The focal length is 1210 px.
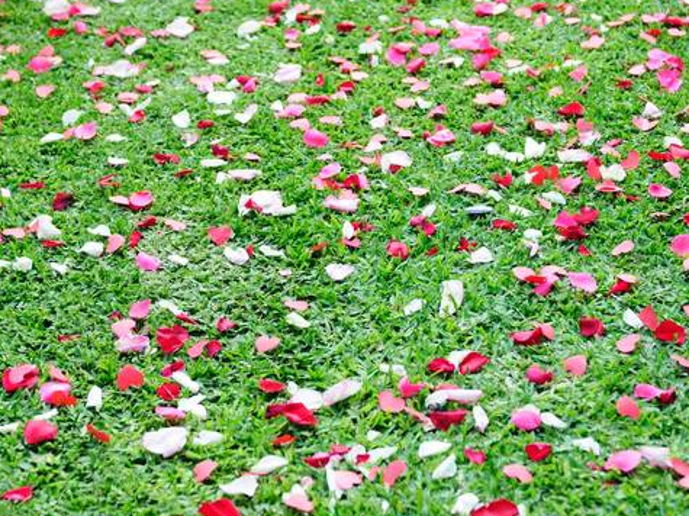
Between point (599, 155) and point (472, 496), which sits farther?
point (599, 155)

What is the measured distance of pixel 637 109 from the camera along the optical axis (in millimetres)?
3214

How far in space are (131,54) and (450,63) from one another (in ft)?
3.18

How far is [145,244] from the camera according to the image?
2769 millimetres

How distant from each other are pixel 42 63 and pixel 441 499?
2.15m

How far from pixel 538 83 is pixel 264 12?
100 centimetres

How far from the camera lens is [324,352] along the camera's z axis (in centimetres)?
240

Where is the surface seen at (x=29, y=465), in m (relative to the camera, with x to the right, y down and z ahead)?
(-0.56, 0.37, 2.14)

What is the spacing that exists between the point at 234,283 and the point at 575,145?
100 cm

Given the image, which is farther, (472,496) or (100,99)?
(100,99)

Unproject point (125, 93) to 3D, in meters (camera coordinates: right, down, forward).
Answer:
(-0.62, -0.47, 3.43)

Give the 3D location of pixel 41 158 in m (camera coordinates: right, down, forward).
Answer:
(-0.78, -0.26, 3.11)

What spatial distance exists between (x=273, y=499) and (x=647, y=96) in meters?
1.76

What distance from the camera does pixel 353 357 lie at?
7.81 ft

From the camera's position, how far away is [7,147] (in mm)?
3160

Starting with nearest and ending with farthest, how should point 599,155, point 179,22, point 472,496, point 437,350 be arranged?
point 472,496, point 437,350, point 599,155, point 179,22

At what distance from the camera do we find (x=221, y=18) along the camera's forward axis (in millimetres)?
3878

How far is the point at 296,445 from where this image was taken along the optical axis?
2.17 meters

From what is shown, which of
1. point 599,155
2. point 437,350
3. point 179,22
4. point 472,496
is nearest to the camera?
point 472,496

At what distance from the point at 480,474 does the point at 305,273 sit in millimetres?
730

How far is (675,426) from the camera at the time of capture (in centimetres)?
217

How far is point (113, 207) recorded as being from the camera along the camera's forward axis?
2.91 metres

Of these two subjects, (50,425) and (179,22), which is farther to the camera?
(179,22)
